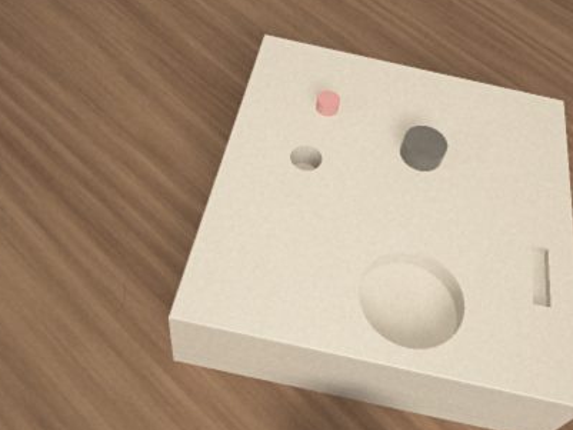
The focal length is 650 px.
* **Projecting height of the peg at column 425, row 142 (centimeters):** 1
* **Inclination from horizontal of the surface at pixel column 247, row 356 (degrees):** 90
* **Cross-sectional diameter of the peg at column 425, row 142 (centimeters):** 2
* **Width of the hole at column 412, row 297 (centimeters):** 5
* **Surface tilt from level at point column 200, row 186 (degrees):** 0
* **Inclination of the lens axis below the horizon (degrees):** 56
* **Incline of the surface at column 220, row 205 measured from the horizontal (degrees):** 0
